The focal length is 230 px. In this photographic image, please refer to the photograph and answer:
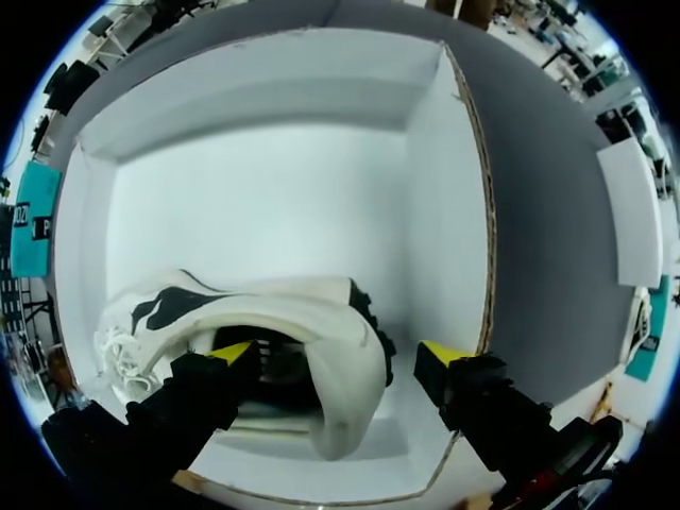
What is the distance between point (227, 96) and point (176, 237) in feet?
0.455

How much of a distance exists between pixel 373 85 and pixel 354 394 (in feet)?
0.629

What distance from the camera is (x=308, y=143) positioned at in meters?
0.178

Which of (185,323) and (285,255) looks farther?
(285,255)

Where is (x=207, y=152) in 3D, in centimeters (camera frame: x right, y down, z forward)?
(-13.3, -10.9, 17.7)

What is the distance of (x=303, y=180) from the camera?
17.8 cm

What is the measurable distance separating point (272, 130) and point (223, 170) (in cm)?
5.9

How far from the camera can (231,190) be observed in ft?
0.581

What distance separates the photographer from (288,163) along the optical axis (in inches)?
7.00

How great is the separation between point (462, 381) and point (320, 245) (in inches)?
5.50

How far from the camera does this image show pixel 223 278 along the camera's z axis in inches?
6.89

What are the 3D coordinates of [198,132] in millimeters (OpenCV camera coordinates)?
(-152, -137, 175)

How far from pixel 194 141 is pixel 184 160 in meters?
0.024

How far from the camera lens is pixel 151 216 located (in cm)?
17.5

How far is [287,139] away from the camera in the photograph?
0.178 meters

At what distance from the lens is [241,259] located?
176mm

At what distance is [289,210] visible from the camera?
0.581ft

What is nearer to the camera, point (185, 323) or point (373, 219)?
point (185, 323)

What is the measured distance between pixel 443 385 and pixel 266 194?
18.1 cm

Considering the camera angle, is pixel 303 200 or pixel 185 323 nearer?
pixel 185 323

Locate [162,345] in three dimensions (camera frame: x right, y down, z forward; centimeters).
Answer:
(-10.1, 4.8, 9.0)
